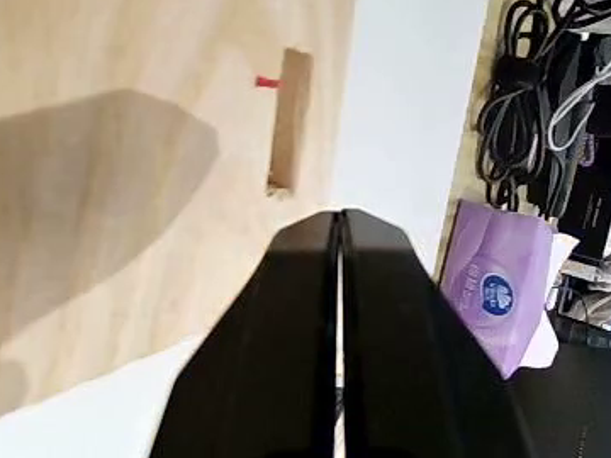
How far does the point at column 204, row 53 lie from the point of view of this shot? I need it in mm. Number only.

113

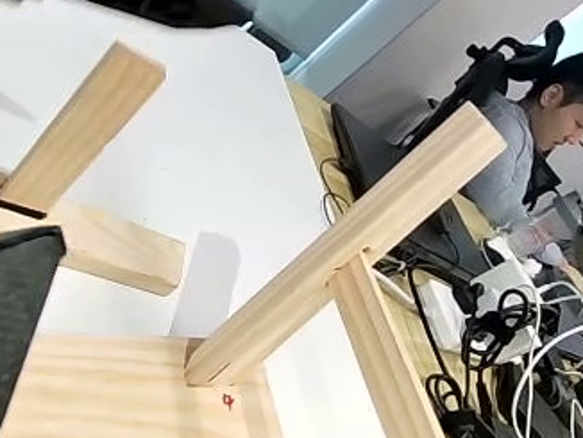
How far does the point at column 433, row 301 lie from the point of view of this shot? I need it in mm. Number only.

674

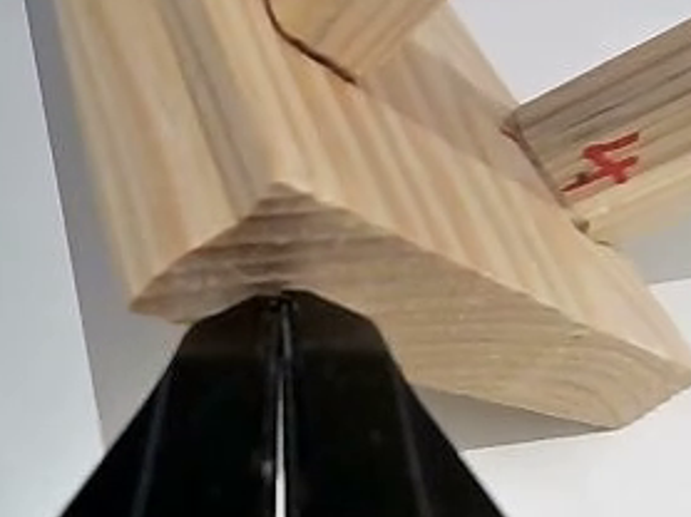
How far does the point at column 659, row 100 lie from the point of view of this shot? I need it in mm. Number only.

164

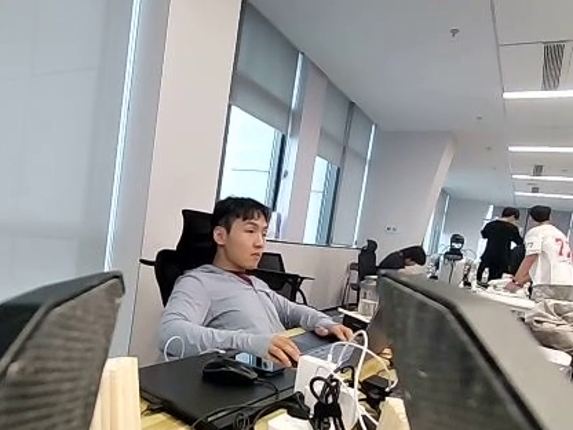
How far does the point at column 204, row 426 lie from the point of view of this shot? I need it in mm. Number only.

610

